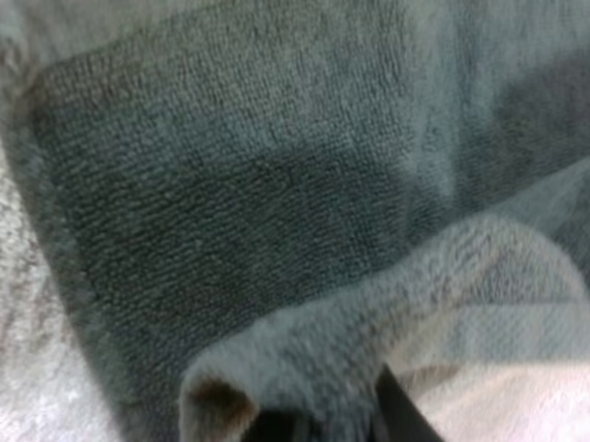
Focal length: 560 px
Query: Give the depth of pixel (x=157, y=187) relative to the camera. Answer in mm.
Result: 145 mm
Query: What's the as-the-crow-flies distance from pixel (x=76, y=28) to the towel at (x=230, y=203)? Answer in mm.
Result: 57 mm
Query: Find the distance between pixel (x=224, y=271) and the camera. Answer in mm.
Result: 160 mm
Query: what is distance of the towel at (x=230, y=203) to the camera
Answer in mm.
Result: 158 mm
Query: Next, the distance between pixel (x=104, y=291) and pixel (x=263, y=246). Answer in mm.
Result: 46 mm
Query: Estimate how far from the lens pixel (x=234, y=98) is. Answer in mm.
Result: 153 mm
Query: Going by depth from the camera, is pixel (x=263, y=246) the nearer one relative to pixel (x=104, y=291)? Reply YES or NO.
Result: NO
